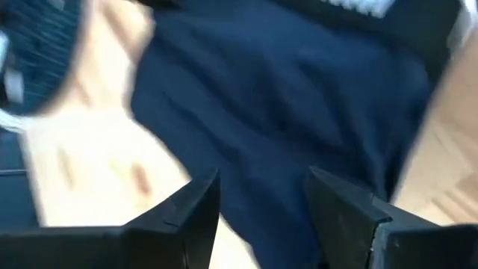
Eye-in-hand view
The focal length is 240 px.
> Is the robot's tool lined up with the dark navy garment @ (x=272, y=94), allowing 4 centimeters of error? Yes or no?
yes
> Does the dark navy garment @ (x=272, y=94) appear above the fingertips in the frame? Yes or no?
yes
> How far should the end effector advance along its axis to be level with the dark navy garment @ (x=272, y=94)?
roughly 6.1 centimeters
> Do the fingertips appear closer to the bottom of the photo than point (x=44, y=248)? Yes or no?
no
